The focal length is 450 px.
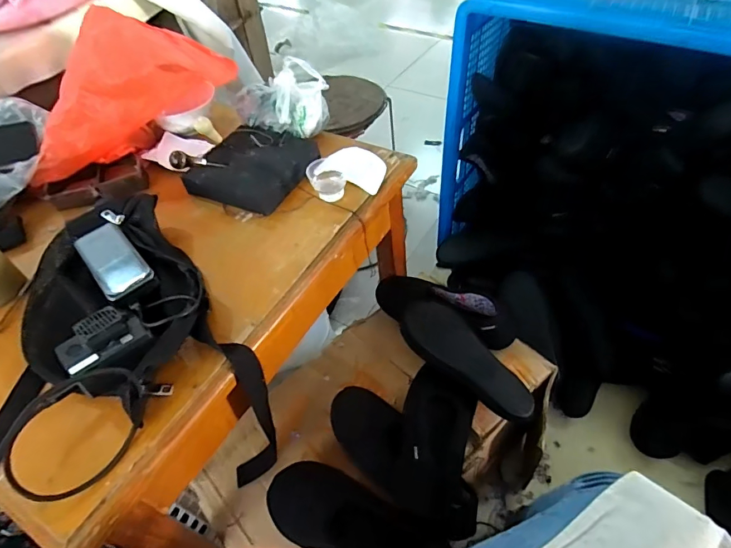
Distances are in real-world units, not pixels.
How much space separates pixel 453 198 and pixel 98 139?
75.4cm

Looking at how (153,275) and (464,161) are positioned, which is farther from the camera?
(464,161)

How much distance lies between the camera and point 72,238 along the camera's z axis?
563 millimetres

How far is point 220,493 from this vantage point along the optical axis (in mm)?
673

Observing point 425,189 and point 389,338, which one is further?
point 425,189

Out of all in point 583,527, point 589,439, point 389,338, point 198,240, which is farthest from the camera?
point 589,439

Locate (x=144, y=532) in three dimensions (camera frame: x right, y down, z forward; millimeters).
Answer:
(-237, 278, 492)

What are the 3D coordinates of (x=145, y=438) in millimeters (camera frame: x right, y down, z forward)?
(-209, 157, 437)

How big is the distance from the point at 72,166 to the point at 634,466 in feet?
3.782

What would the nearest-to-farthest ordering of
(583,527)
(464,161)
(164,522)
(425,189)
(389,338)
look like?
(583,527), (164,522), (389,338), (464,161), (425,189)

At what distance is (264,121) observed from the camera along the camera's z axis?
2.375ft

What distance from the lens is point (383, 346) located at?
0.812 metres

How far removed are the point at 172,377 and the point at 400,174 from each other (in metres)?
0.424

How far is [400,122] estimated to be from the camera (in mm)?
1821

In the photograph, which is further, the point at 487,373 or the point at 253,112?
the point at 253,112

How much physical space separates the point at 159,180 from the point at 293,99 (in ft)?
0.794

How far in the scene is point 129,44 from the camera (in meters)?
0.648

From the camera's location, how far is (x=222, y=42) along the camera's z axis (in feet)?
3.202

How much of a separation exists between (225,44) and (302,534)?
37.49 inches

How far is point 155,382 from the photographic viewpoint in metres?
0.470

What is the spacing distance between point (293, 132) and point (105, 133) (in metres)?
0.272

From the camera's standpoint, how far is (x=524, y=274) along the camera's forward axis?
924 millimetres

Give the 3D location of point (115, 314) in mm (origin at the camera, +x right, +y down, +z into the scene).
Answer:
(-258, 42, 473)
